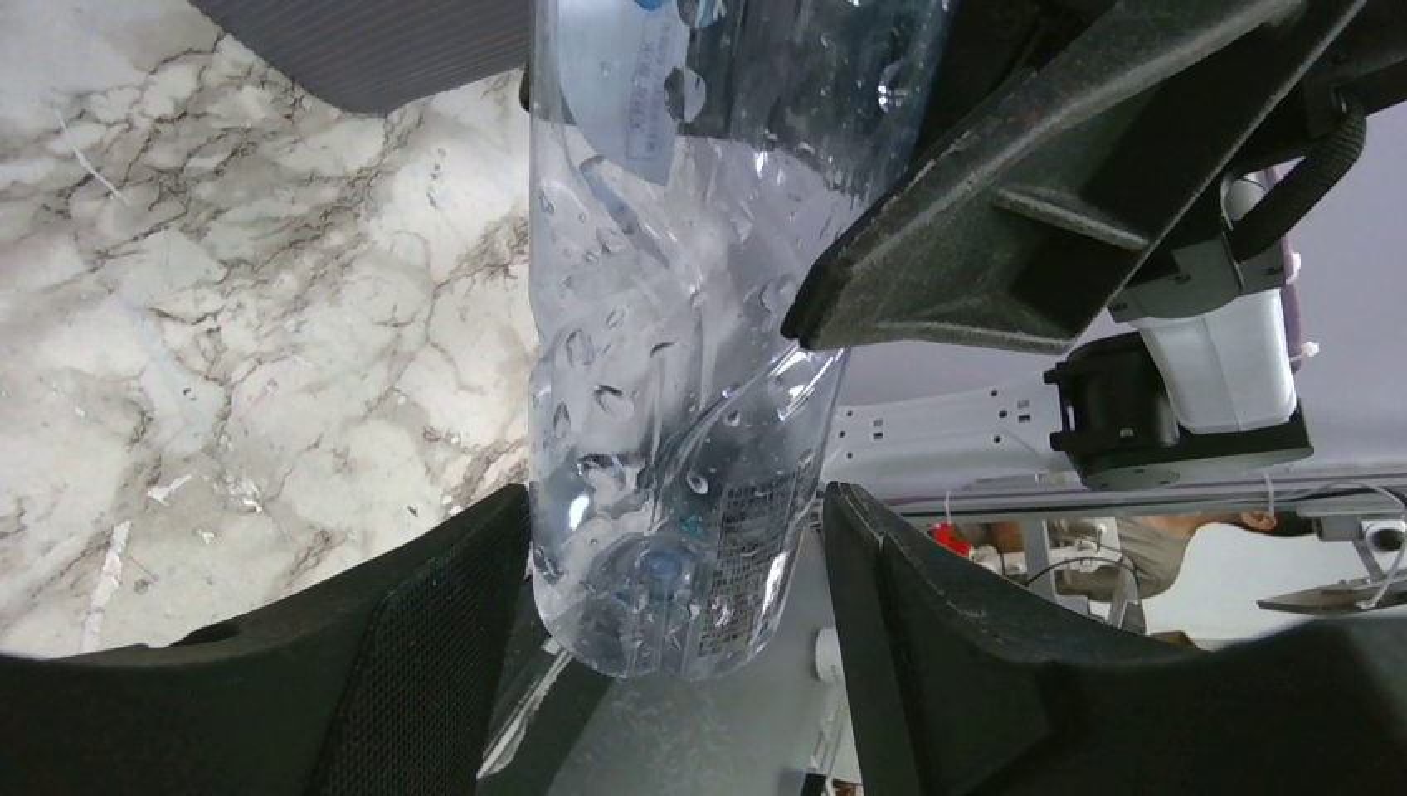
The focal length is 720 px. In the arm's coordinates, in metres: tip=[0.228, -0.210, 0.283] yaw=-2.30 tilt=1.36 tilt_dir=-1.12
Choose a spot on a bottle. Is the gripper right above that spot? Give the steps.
Bottle: pixel (730, 111)
Going straight down, the gripper lands at: (69, 544)
Offset right in the picture: about -0.052 m, ignoring height (the point only appears right of the landing spot because of the viewpoint)
Offset up in the picture: about 0.043 m
Picture right, in the arm's axes = (cos(yaw), sin(yaw)) = (cos(-2.30), sin(-2.30)) = (-0.666, -0.746)
Picture up, in the arm's axes = (-sin(yaw), cos(yaw)) = (0.746, -0.666)
Move = offset right * picture right + offset up * picture up = -0.052 * (-0.666, -0.746) + 0.043 * (0.746, -0.666) = (0.067, 0.010) m
Goal = tip + move = (0.228, -0.210) + (0.067, 0.010) = (0.295, -0.200) m
Length of the move = sqrt(0.067^2 + 0.010^2) = 0.068 m
Lined up (within 0.02 m)? 0.068 >= 0.02, so no
